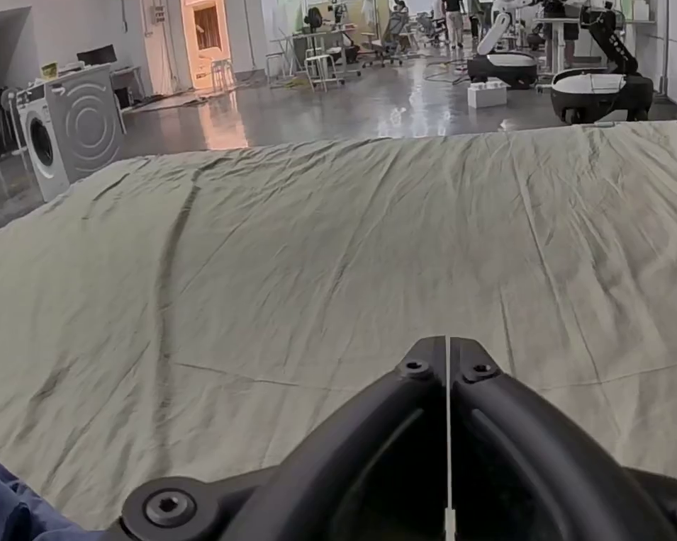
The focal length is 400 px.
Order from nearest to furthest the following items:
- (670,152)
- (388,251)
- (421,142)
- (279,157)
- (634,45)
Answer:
(388,251) < (670,152) < (421,142) < (279,157) < (634,45)

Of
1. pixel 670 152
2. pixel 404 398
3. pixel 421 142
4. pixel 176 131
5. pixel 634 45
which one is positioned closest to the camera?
pixel 404 398

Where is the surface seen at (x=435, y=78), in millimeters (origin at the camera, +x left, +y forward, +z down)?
(-1148, 4491, -2382)

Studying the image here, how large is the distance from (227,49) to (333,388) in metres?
7.900

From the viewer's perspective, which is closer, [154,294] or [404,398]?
[404,398]

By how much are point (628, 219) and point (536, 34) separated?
4.239m

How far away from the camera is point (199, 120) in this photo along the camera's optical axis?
4817mm

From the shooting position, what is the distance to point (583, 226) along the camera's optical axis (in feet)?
1.605

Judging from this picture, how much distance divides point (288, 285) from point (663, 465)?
446mm

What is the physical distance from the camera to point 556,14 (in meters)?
2.839

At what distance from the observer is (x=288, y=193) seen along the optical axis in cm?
78.4

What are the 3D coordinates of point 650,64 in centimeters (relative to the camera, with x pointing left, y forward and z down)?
(-271.6, 244.4, -173.8)

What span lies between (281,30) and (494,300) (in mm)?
7504

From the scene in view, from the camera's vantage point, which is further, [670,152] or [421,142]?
[421,142]

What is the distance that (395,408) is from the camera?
0.276 ft

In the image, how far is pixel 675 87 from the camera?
209.3 cm

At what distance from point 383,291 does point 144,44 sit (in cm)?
790.5

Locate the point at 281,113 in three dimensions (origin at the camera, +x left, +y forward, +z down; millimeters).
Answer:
(701, 4292, -1702)

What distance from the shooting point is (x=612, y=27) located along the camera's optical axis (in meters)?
1.784

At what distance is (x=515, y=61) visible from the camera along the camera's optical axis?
3.209 m

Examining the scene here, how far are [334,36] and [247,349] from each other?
6650 mm

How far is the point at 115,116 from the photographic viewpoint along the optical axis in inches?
99.97
